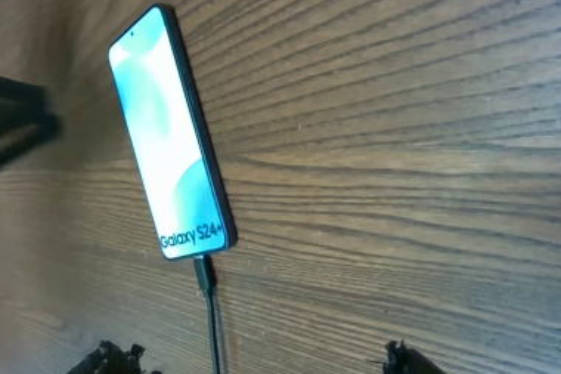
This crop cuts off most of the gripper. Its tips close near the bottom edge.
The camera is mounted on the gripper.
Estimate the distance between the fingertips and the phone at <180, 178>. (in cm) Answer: About 22.6 cm from the phone at <180, 178>.
